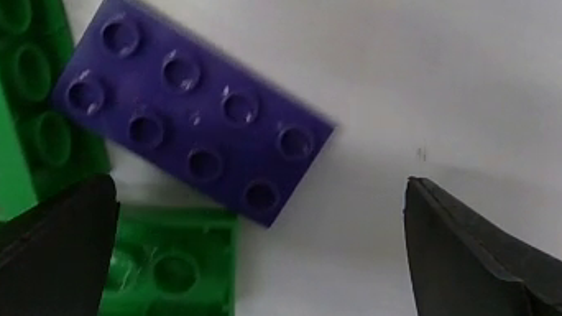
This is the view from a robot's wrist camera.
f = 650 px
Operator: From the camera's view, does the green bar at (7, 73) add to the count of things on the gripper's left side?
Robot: Yes
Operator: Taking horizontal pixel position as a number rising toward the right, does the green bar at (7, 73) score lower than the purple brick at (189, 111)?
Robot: Yes
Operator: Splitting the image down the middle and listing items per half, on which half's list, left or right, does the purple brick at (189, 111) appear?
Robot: Left
